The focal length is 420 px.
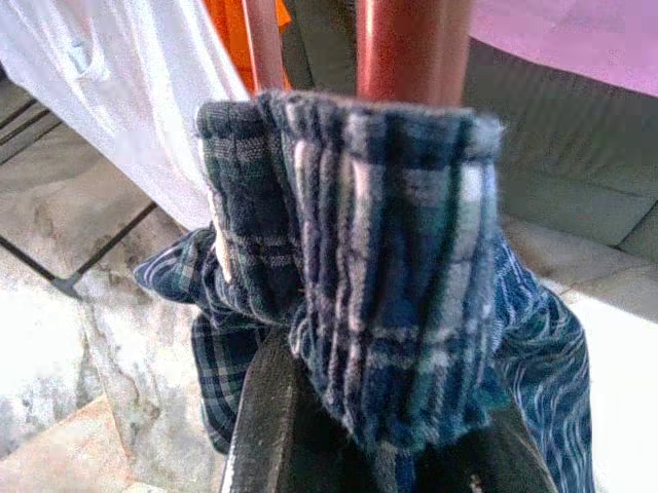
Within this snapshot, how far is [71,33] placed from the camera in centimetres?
53.3

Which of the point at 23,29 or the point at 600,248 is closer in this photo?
the point at 23,29

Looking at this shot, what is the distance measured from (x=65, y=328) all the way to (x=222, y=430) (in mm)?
1052

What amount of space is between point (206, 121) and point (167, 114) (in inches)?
22.29

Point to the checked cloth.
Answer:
[359,276]

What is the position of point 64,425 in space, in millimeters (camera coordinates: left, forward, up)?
(541, 840, -364)

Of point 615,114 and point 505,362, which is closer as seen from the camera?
point 505,362

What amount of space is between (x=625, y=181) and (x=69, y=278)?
1183mm

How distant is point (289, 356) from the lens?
6.6cm

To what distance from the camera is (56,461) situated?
0.802 m

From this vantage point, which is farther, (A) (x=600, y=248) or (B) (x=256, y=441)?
(A) (x=600, y=248)

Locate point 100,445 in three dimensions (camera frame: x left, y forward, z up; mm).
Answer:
(450, 807, -388)

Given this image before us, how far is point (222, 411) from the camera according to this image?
11.4 cm

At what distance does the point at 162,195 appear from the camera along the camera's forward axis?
767 millimetres

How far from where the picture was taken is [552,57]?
57.7 centimetres

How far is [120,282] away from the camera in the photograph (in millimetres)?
1025

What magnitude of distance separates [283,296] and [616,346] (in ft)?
2.924

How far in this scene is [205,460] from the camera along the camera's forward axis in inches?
29.88
